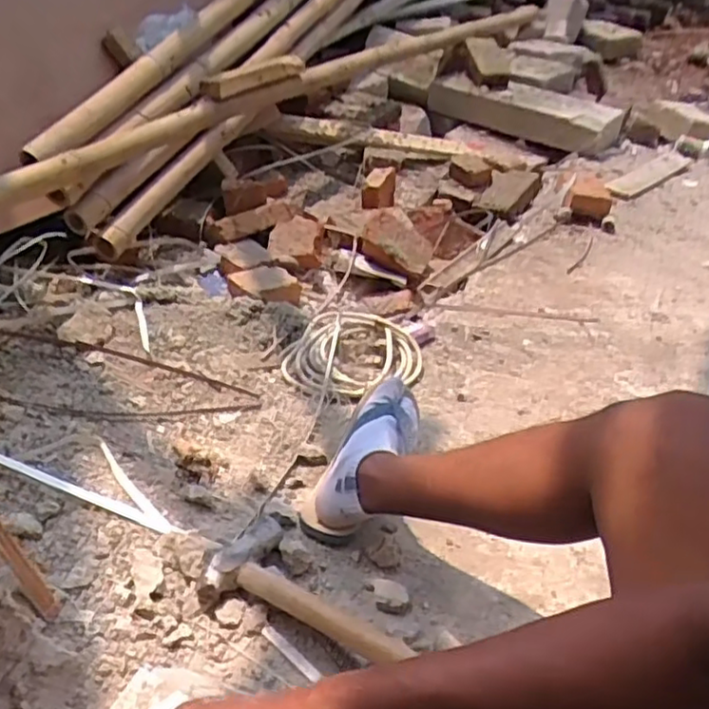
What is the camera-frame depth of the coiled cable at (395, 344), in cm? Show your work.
Edge pixels: (281, 354), (423, 364)
True size across the view ≈ 24.2 cm
Size in the image = √((423 − 281)² + (364 − 354)²) = 142 px
Focal length ≈ 680 px
Distance = focal length × true size ÷ size in the image = 680 × 24.2 ÷ 142 = 115.9 cm
